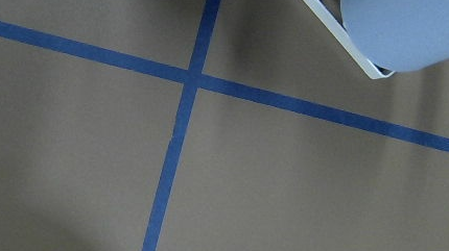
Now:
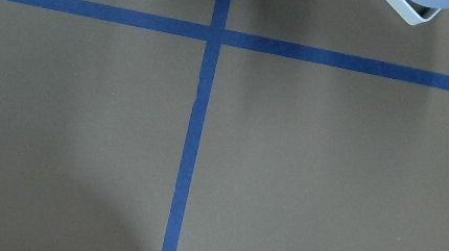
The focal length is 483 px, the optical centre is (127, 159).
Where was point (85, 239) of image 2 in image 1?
out of view
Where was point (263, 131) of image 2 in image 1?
[234, 172]
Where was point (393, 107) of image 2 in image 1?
[353, 154]
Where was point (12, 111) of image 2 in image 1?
out of view
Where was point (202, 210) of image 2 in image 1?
[173, 245]
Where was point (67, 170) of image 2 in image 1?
[44, 202]
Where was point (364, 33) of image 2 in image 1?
[330, 85]
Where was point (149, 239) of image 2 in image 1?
out of view
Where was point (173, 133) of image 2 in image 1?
[149, 170]
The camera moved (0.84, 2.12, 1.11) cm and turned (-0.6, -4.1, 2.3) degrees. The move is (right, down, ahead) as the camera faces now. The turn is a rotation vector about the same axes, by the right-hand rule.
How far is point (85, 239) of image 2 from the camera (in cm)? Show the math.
Same point in image 1: out of view, so can't triangulate
Depth: about 33.7 cm
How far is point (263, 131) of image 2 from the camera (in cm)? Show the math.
Same point in image 1: (234, 172)
Lens distortion: small
Corrected for the turn = (234, 172) rotated by (0.6, 4.1, -2.3) degrees = (271, 162)
Parallax in y = 162 - 131 = 31 px
Pixels from centre = 162 - 159 = 3 px
Depth = (focal length * move down - pixels from centre * move ahead) / parallax = (483 * 2.12 - 3 * 1.11) / 31 = (1023.96 - 3.33) / 31 = 1020.63 / 31 = 32.9 cm
